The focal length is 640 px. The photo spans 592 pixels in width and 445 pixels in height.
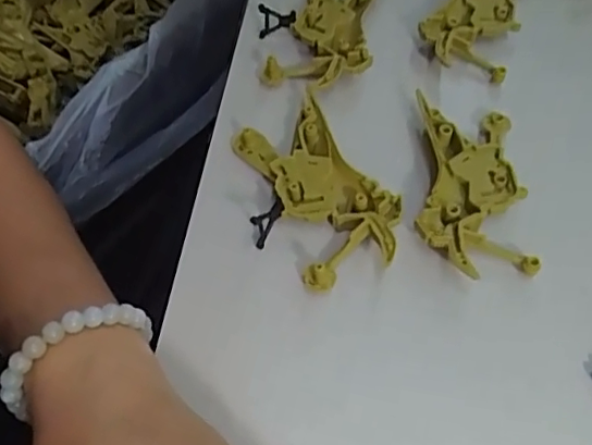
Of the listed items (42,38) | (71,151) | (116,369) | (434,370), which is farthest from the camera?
(42,38)

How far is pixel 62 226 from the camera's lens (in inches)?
11.74

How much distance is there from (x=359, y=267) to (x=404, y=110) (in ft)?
0.333

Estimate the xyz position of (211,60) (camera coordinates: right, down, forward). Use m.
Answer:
(-0.070, -0.135, 0.540)

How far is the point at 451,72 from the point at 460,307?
0.455 feet

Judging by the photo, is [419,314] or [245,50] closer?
[419,314]

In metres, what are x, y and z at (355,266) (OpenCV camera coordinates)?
(0.026, 0.019, 0.285)

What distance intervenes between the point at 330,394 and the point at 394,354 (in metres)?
0.034

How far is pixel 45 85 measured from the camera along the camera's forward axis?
590 millimetres

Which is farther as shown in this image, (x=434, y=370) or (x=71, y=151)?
(x=71, y=151)

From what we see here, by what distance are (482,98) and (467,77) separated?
0.047ft

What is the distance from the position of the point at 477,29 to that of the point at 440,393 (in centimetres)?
20.1

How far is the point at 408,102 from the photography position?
33.8 centimetres

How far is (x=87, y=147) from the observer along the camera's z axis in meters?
0.476

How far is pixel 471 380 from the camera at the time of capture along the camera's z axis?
267 millimetres

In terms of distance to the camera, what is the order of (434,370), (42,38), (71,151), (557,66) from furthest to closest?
(42,38) > (71,151) > (557,66) > (434,370)

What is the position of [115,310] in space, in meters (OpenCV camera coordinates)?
(-0.067, 0.033, 0.236)

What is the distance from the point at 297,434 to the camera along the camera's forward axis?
28.3 centimetres

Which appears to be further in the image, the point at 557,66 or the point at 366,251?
the point at 557,66

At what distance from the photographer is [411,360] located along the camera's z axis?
0.905 feet

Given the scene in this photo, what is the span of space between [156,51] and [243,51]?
0.582 feet

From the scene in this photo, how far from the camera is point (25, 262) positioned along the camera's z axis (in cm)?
26.5

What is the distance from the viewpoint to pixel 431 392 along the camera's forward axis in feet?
0.891
